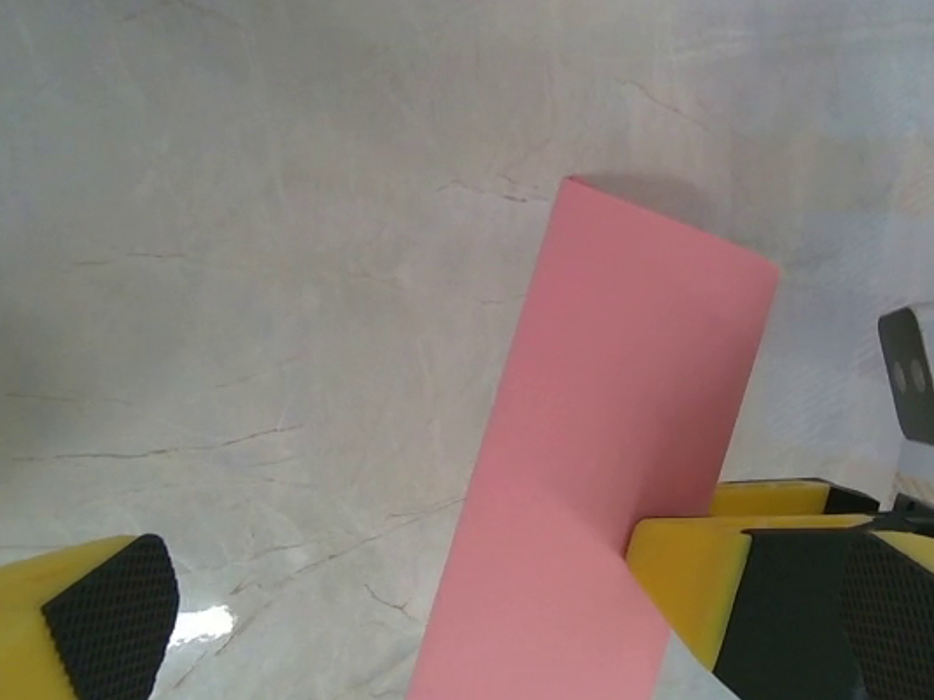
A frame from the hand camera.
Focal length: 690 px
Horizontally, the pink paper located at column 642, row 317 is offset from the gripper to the right.
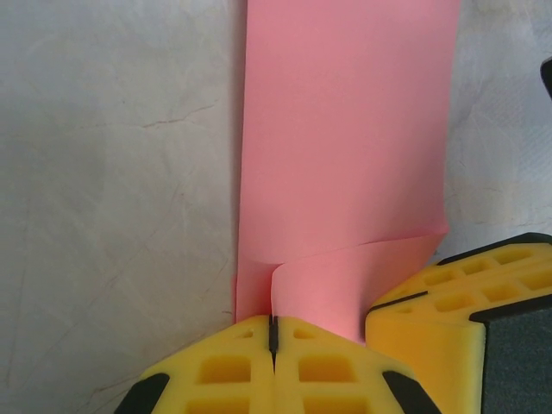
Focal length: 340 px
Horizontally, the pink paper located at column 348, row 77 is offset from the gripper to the right.
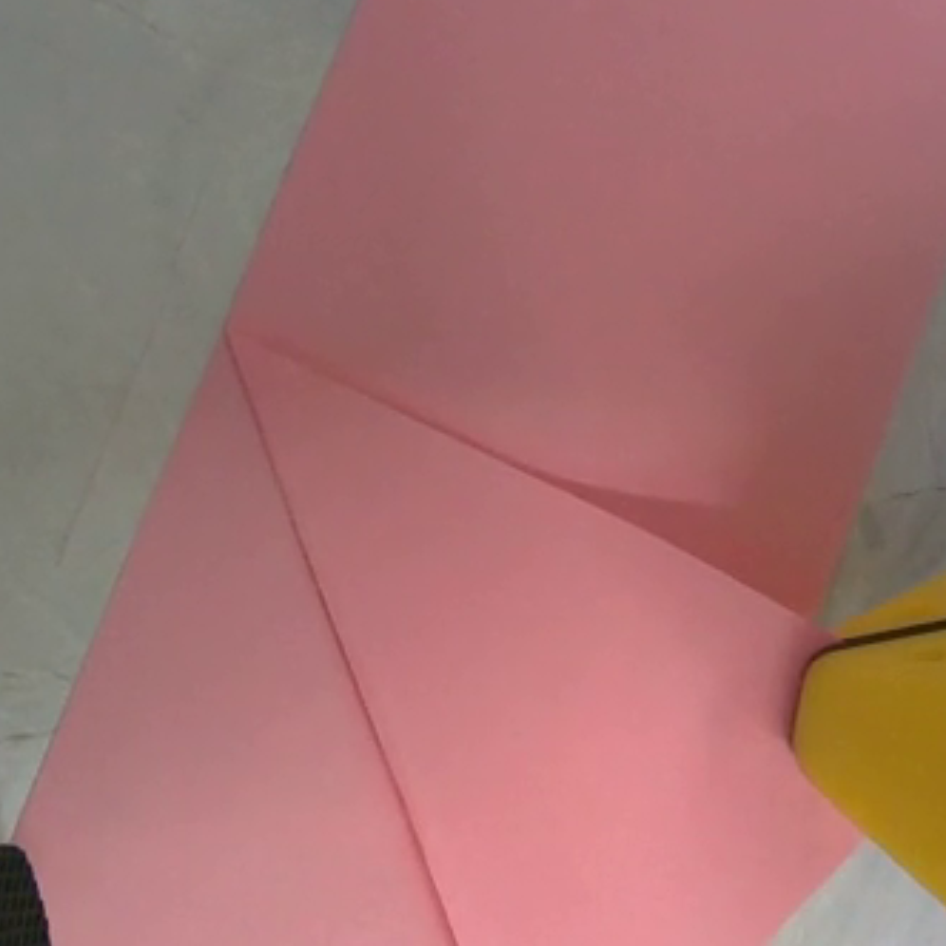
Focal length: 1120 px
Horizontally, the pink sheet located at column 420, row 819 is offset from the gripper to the left.
